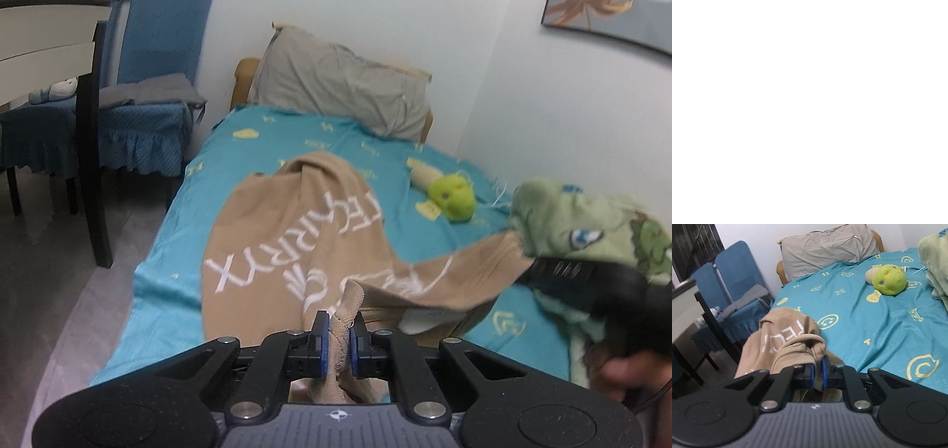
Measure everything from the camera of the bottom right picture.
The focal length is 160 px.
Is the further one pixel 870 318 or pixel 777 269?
pixel 777 269

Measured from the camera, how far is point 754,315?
1.07 m

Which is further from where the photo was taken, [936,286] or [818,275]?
[818,275]

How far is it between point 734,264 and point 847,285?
1.09 meters

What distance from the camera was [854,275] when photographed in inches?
29.68

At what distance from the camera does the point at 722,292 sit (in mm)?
1349

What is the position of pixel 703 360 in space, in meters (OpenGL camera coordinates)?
(-1.338, -0.335, -1.642)

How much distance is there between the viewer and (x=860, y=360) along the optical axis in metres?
0.31

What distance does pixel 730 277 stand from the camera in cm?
126.7

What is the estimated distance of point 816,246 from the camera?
955 mm

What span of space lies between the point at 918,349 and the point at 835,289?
492 mm

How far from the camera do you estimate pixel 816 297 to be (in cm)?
70.0

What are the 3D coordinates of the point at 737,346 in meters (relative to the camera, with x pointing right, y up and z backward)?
(-0.599, -0.094, -1.215)

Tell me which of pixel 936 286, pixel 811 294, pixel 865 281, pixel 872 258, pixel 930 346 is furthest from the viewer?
pixel 872 258

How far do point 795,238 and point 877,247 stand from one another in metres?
0.60

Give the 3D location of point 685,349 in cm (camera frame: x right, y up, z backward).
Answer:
(-131.6, -18.0, -128.4)

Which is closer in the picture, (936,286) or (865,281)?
(936,286)

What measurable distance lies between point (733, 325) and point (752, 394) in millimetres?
1165

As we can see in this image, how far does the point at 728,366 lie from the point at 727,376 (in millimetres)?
130

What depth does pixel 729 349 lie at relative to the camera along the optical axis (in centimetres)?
90.5

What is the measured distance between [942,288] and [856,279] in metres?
0.45

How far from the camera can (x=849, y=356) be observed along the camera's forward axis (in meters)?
0.34

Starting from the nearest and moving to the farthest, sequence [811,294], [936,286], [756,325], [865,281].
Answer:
1. [936,286]
2. [865,281]
3. [811,294]
4. [756,325]
